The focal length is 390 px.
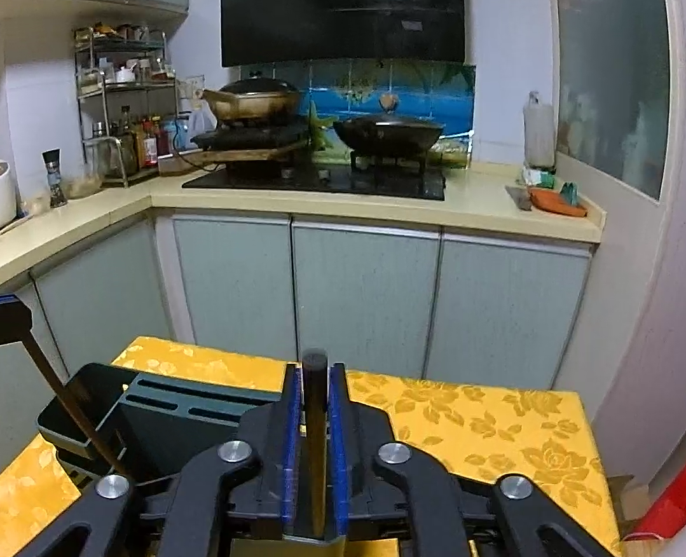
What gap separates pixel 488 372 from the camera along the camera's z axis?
3.311 ft

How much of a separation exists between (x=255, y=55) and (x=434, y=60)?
2.009 feet

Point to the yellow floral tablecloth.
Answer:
(496, 412)

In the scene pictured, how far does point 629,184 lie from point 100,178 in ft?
4.93

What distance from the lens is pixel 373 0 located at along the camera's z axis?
1032 millimetres

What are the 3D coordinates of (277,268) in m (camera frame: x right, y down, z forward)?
(-0.172, -0.026, 1.025)

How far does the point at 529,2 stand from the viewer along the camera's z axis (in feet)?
3.30

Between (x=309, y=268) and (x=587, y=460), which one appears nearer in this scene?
(x=587, y=460)

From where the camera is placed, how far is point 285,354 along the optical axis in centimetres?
114.8

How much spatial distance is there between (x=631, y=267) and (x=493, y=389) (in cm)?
42.9

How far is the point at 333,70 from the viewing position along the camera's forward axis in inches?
50.49

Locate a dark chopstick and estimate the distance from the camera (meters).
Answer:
[316, 437], 0.117 meters

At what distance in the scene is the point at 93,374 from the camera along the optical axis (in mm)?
252

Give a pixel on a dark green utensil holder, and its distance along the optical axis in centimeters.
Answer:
(165, 412), 21.6 centimeters

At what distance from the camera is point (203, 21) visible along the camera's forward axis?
1276 millimetres

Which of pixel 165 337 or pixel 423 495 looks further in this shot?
pixel 165 337

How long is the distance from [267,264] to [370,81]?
77.2 centimetres

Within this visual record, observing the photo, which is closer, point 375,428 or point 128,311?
point 375,428

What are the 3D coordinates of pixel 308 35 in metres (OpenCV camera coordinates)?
(-0.103, -0.813, 1.129)

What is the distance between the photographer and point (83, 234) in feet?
2.59
